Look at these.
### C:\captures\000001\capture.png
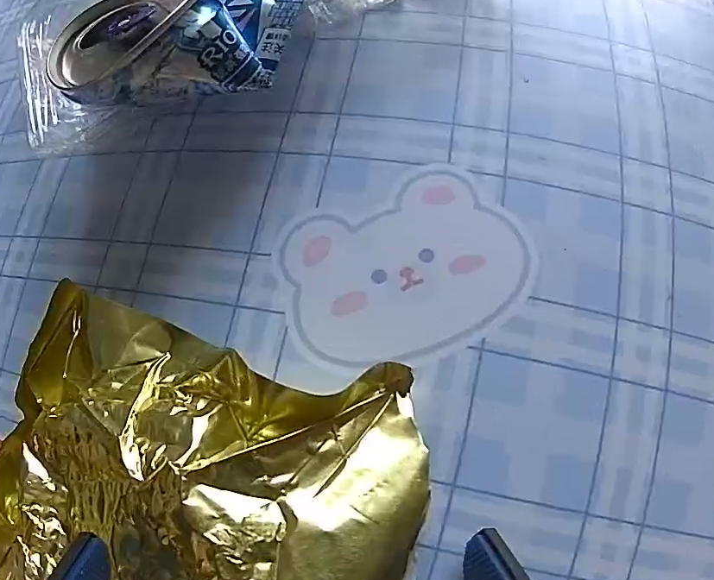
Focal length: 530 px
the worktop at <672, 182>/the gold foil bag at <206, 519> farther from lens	the worktop
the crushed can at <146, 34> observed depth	126 mm
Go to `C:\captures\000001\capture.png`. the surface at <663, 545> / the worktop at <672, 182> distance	100 mm
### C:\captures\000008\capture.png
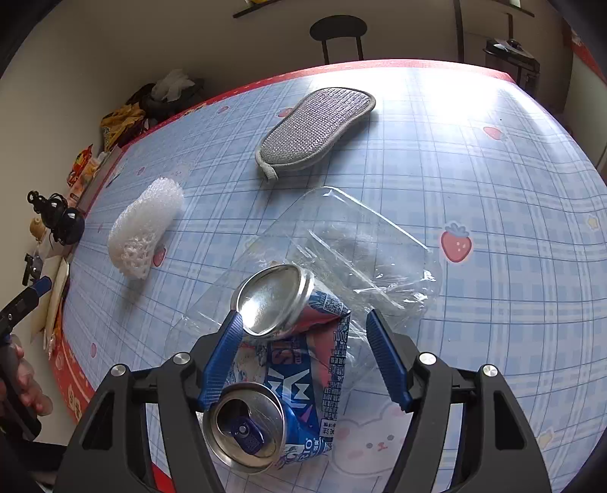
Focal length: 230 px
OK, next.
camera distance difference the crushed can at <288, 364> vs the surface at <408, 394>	57 mm
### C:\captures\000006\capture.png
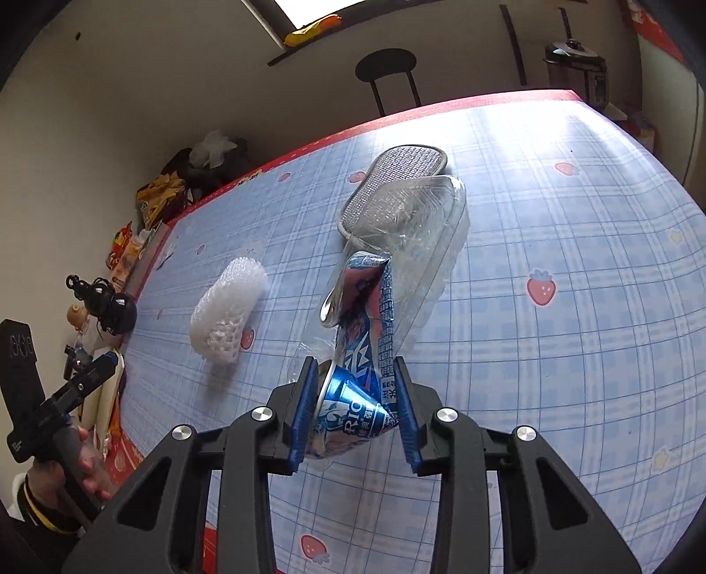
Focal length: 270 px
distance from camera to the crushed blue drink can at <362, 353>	123 mm
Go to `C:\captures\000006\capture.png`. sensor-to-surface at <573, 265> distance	163 mm
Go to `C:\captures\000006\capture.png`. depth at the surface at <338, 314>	145 mm
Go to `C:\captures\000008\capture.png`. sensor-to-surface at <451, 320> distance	121 mm
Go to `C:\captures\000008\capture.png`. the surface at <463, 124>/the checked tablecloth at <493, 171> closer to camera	the checked tablecloth at <493, 171>
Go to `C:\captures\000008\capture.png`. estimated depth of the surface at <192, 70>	898 mm
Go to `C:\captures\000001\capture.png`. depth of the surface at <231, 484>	105 mm
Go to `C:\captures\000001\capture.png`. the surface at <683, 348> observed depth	122 mm
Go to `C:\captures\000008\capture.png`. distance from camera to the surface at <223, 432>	93 mm
